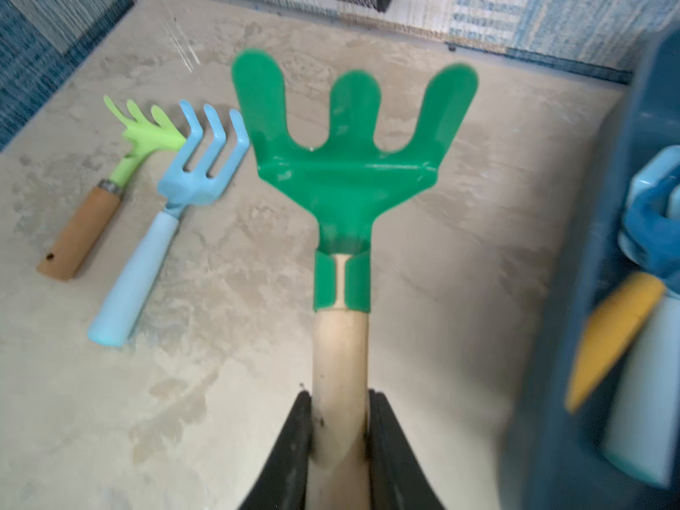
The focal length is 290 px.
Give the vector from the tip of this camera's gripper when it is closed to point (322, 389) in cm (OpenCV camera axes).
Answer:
(-0.6, -1.5, -1.5)

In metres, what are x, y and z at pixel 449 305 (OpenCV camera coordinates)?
(0.086, 0.037, 0.226)

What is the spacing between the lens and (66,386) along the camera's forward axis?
233mm

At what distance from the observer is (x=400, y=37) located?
332mm

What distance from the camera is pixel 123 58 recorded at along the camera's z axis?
1.184 feet

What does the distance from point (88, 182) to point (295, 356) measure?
288 millimetres

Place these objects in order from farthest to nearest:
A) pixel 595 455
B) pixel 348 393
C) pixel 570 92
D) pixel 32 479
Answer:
pixel 570 92 > pixel 32 479 > pixel 595 455 > pixel 348 393

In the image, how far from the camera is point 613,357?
0.177 meters

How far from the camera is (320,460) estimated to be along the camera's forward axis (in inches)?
2.98

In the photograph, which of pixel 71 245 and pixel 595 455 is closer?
pixel 595 455

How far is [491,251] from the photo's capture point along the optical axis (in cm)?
23.7

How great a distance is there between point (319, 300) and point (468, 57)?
35.1 cm

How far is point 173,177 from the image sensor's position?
0.278m

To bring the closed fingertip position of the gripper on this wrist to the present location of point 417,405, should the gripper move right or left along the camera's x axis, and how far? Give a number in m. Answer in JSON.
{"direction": "right", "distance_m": 0.054}

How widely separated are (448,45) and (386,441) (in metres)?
0.389

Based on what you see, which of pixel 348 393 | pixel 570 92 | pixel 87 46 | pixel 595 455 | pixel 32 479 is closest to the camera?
pixel 348 393

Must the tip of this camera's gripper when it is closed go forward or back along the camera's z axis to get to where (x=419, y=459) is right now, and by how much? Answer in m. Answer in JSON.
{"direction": "forward", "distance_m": 0.097}

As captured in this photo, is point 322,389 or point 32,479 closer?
point 322,389

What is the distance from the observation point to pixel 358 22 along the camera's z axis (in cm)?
34.8

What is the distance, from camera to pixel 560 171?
25.6 cm

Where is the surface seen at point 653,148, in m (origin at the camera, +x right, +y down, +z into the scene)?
(0.264, -0.083, 0.238)

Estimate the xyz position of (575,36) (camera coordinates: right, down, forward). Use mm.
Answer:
(237, -204, 284)

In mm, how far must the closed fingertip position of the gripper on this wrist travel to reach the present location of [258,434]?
142

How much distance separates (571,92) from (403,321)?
281mm

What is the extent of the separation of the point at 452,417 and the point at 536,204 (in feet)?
0.588

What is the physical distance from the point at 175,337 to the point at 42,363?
117 millimetres

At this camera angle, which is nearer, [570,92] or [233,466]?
[233,466]
